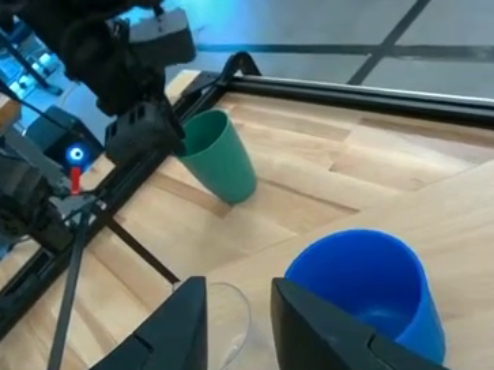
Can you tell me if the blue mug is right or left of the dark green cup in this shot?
Right.
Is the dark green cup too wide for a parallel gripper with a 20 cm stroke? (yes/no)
No.
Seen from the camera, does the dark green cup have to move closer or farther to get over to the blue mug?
Closer.
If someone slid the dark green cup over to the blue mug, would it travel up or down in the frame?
Down.
